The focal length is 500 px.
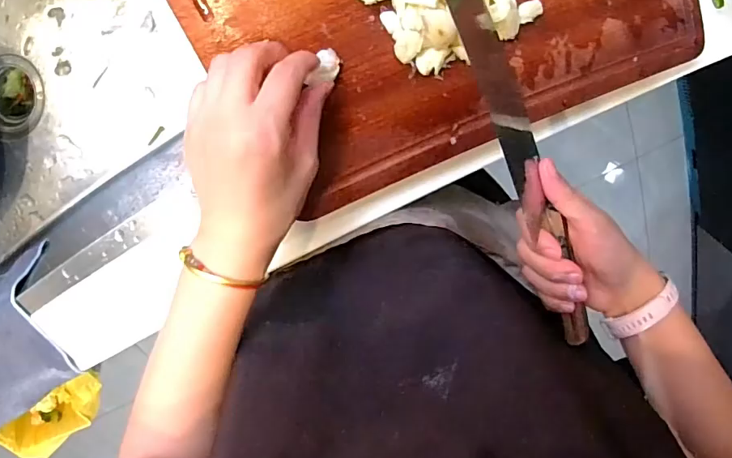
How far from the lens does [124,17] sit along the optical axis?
47.2cm

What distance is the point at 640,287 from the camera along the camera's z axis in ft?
1.053

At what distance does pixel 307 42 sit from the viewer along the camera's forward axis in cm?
31.5

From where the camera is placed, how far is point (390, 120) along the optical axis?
13.87 inches

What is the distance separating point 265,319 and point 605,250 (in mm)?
245

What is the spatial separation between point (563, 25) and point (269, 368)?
12.72 inches

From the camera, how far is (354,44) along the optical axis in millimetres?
320

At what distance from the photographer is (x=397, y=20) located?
1.030 ft

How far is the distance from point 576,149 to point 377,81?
4.054 ft

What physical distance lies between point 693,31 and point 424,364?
36.8 cm

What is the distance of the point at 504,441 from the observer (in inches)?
9.44

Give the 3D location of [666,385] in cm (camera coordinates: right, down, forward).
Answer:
(22.6, 11.1, 31.0)

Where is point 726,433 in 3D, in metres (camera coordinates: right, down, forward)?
(0.267, 0.141, 0.272)

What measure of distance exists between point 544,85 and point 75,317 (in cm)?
45.1

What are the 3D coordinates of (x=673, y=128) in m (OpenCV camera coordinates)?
(0.920, -0.322, 1.275)

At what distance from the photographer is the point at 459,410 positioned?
26.5cm

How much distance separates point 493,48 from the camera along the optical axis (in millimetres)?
338

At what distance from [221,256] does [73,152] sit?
384 millimetres
